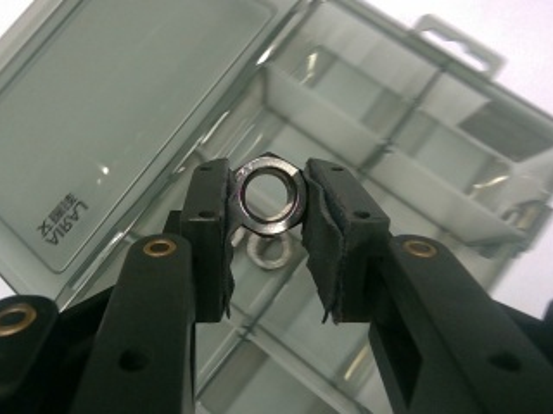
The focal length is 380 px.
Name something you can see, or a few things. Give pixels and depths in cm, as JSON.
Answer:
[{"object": "silver nut", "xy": [272, 192], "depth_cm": 19.5}]

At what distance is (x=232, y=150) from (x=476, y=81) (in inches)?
4.55

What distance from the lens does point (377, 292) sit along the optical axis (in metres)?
0.081

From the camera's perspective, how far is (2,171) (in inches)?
7.40

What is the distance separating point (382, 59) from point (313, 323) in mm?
136

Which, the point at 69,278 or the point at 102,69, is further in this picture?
the point at 102,69

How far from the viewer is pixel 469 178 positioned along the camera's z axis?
20.0 centimetres

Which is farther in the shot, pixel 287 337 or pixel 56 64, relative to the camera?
pixel 56 64

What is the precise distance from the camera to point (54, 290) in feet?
0.570

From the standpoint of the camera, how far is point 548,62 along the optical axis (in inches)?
8.44

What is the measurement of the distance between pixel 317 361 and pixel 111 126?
161 millimetres

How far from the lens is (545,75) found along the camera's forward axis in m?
0.213

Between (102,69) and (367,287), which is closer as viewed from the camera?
(367,287)

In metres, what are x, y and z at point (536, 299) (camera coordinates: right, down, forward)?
(0.123, 0.044, 0.190)

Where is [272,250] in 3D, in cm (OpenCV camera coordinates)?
(-0.3, 2.2, 18.4)

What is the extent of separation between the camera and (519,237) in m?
0.155

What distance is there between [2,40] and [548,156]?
0.946 feet

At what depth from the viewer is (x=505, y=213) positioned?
181 mm
